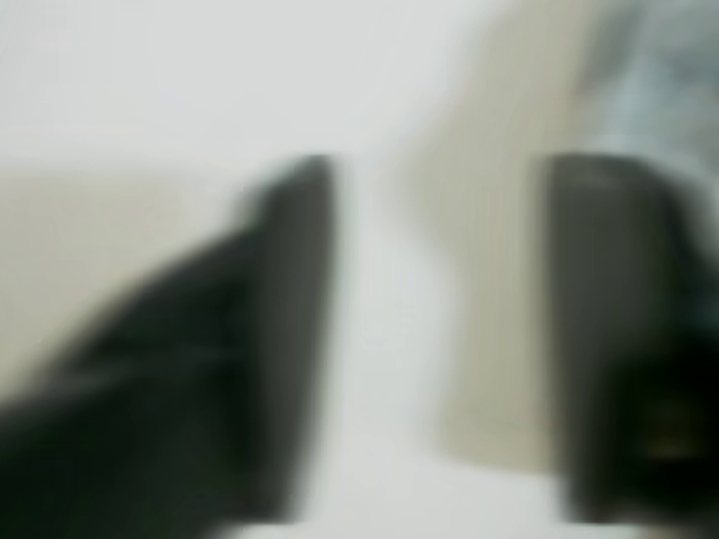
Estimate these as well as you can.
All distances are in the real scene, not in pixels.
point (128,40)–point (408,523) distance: 6 inches
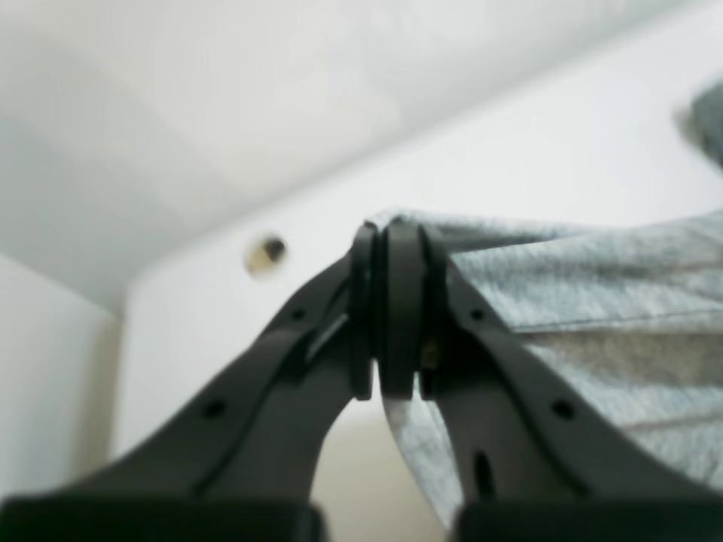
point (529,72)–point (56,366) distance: 30 inches
